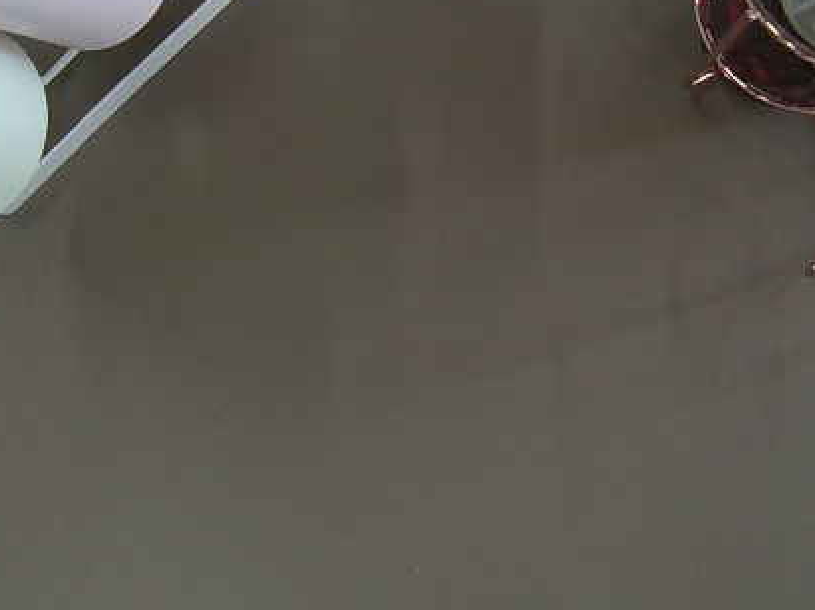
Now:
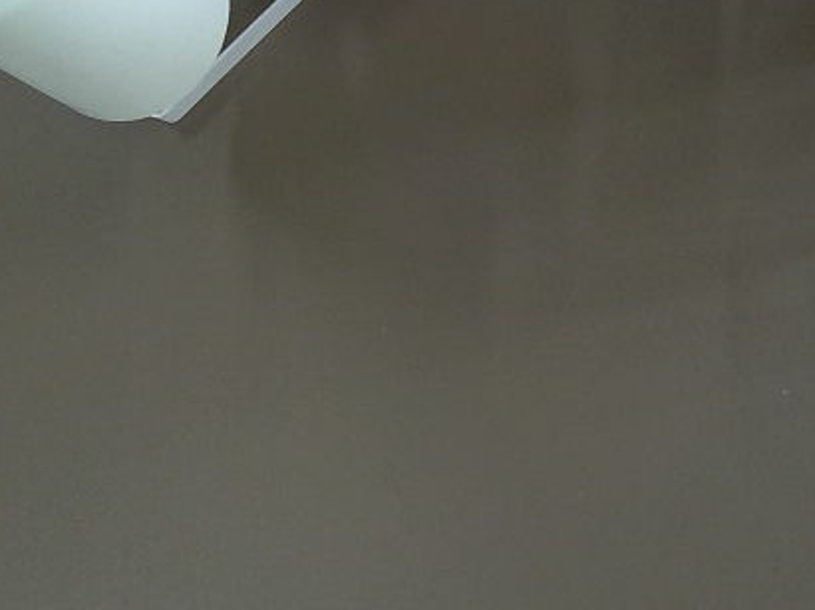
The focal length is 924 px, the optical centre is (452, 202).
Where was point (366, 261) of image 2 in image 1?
[206, 348]
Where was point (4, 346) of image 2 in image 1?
out of view
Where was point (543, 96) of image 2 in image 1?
[375, 183]
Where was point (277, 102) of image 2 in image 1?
[113, 192]
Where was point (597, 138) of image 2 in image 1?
[427, 223]
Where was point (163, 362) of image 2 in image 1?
[1, 457]
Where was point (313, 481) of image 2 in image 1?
[156, 570]
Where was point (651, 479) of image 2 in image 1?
[484, 551]
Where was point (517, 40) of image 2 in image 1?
[349, 130]
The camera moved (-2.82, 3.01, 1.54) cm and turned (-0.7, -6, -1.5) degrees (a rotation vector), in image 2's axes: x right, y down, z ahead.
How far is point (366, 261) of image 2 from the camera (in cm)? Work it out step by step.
In image 1: (206, 348)
Lens distortion: small
Corrected for the turn = (206, 348) rotated by (0.7, 6, 1.5) degrees = (304, 328)
Disparity in y = 328 - 261 = 67 px
Pixels from centre = 328 - 202 = 126 px
Depth = (focal length · move down - pixels from centre · move ahead) / disparity = (924 · 3.01 - 126 · 1.54) / 67 = (2781.24 - 194.04) / 67 = 2587.2 / 67 = 38.6 cm
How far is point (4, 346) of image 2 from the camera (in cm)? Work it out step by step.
In image 1: out of view, so can't triangulate
Depth ≈ 40.3 cm
